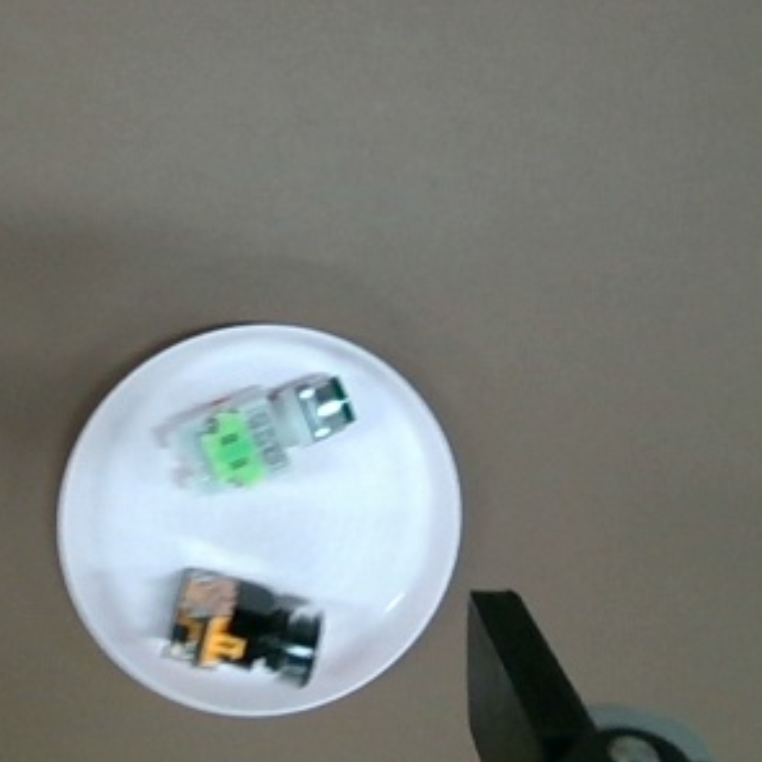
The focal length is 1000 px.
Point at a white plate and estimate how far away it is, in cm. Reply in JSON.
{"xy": [355, 530], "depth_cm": 47.8}
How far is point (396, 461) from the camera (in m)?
0.47
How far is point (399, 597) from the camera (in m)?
0.48
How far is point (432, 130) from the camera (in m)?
0.47
